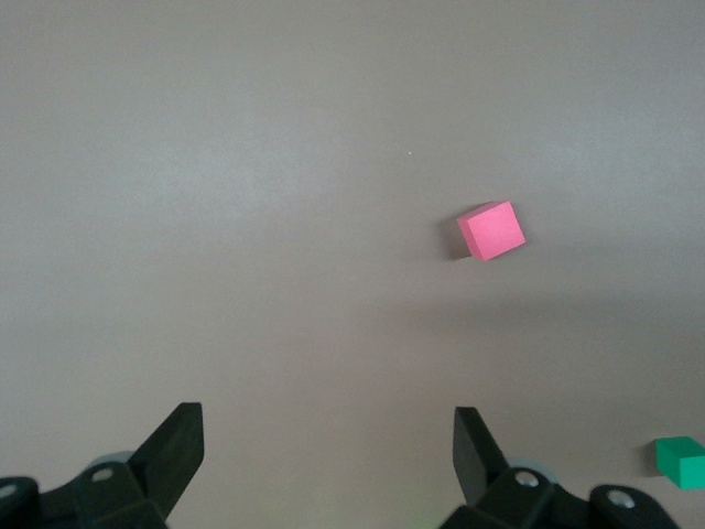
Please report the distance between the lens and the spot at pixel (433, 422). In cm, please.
65.2
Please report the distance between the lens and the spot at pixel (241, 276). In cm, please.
62.3
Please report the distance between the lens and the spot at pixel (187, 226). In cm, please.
61.4
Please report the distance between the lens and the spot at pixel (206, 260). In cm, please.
62.1
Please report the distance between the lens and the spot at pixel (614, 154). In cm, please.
58.9
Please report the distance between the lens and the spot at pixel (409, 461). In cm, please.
66.2
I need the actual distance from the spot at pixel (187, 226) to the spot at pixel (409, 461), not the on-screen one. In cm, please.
48.8
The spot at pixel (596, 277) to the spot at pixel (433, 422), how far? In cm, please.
32.3
